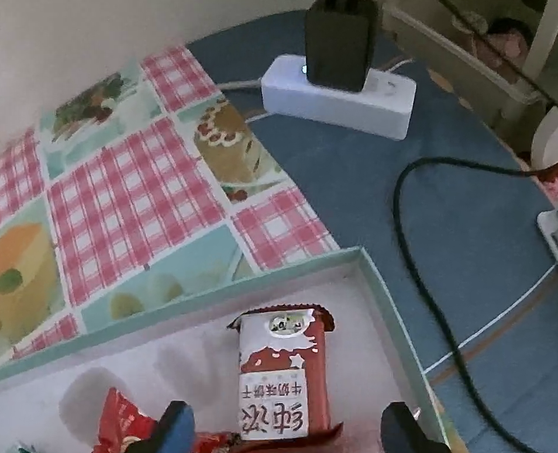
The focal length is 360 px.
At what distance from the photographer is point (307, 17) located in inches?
7.90

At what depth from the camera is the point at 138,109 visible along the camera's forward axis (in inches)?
11.34

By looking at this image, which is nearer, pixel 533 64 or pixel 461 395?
pixel 461 395

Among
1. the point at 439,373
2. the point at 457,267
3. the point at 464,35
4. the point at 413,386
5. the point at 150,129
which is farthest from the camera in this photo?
the point at 464,35

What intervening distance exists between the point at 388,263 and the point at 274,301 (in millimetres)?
70

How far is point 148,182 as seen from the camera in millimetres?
250

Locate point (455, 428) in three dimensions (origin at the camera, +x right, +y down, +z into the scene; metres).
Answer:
(0.095, 0.101, 0.150)

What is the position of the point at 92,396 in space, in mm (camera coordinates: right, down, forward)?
(-112, 93, 173)

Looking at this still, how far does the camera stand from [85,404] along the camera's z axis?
171mm

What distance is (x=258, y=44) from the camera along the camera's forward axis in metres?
0.338

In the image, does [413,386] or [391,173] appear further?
[391,173]

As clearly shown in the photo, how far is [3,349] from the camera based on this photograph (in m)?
0.197

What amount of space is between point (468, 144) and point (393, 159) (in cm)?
6.9

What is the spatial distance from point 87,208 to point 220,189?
105mm

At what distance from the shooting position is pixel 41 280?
22.1 centimetres

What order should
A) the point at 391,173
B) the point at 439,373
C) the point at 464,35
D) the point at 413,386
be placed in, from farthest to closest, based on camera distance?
the point at 464,35 > the point at 391,173 > the point at 439,373 > the point at 413,386

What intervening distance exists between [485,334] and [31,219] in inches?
13.25

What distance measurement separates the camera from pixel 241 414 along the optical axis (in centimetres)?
14.0

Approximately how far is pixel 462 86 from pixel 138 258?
0.351 meters

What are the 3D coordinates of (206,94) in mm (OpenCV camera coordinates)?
(-60, -115, 291)

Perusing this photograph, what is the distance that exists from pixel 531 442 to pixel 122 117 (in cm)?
38.0

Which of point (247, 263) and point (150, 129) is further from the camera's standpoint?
point (150, 129)

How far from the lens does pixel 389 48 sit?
32.0 centimetres
